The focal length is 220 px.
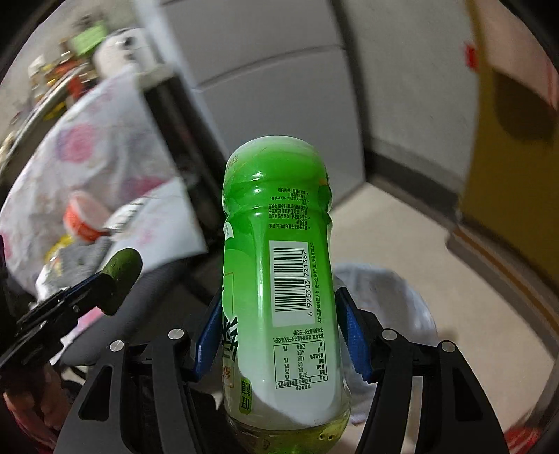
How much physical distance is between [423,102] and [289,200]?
2.369 feet

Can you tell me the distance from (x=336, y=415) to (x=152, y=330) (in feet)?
0.830

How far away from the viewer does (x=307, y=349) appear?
3.18 inches

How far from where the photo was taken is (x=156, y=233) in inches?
10.36

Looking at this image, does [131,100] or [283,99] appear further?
[283,99]

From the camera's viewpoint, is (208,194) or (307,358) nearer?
(307,358)

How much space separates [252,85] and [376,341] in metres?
0.576

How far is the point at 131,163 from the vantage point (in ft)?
1.357

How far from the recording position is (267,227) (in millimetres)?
103

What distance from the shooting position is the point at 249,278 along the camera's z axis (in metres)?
0.096

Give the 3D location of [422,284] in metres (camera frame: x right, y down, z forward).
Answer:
(0.438, 0.142, 0.555)

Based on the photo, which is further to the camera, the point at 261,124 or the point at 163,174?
the point at 261,124

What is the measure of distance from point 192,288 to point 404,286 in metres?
0.327

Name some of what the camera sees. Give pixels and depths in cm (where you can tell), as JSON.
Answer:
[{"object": "fruit", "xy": [122, 275], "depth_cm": 13.5}, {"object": "green bottle", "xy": [279, 279], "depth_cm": 9.5}, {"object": "pale floor", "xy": [384, 238], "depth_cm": 70.7}, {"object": "orange-rimmed cup", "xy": [85, 217]}]

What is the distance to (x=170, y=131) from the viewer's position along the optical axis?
541 mm

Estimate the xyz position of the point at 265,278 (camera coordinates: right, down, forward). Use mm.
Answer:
(-7, 18, 94)

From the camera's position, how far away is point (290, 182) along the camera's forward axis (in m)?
0.112

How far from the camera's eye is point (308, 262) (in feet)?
0.331
